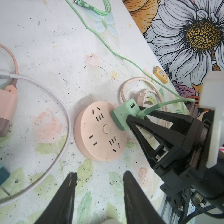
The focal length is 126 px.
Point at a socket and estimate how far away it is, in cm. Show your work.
Location: (100, 133)
Edge pixels: (86, 107), (111, 160)
Apparent span = √((111 - 86)² + (160 - 107)²) = 59 px
Actual span ≈ 9.5 cm
Distance from the camera = focal length · actual span / apparent span = 126 · 9.5 / 59 = 20.3 cm
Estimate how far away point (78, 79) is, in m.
0.259
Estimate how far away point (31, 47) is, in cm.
22.3
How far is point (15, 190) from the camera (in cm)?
16.0
